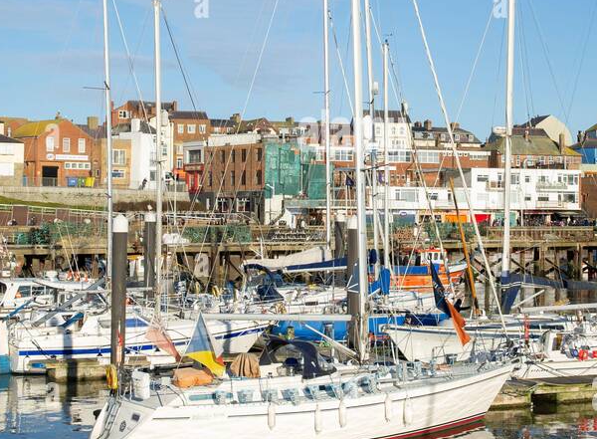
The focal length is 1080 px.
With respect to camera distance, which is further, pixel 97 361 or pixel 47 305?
pixel 47 305

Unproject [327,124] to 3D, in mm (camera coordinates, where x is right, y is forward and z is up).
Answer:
(1612, 59073, 5163)

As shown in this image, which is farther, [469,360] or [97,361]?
[97,361]

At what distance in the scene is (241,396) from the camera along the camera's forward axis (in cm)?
2652

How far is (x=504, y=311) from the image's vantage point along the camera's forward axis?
43131 millimetres

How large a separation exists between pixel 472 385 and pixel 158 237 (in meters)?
18.8

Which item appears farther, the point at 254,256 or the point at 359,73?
the point at 254,256

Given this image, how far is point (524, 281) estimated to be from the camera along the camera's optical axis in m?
46.8

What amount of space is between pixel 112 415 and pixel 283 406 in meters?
4.07

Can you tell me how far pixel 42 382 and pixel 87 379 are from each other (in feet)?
5.69

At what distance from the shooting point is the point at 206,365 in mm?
27914

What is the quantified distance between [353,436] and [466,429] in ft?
15.1

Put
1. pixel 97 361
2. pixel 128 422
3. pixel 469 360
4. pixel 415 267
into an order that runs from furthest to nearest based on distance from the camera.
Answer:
pixel 415 267, pixel 97 361, pixel 469 360, pixel 128 422

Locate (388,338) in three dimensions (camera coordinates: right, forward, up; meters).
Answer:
(3.03, 36.42, -4.00)

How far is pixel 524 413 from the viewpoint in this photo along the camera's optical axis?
3291cm

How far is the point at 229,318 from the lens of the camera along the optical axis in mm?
35436

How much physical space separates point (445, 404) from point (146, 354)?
15981 mm

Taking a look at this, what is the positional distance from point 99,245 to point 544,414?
165 feet

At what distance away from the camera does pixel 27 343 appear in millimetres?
41674

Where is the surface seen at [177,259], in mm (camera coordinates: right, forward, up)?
(-8767, 79611, -2882)

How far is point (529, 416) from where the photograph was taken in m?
32.6

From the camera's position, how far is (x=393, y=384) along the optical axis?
28.0 metres

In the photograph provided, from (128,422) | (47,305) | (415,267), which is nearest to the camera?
(128,422)
